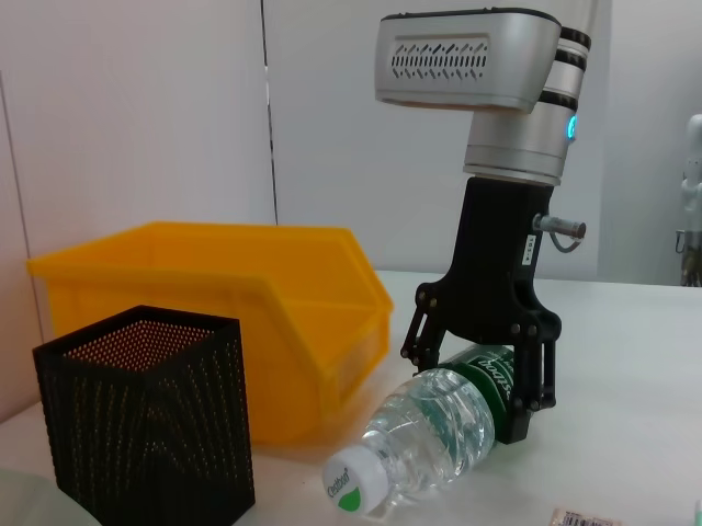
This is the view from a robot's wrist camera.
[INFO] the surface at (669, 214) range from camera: 2338 millimeters.
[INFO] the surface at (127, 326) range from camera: 370 millimeters.
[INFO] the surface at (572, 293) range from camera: 719 millimeters.
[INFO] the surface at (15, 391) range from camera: 510 millimeters.
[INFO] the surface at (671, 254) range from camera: 2369 millimeters.
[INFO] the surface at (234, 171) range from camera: 784 millimeters.
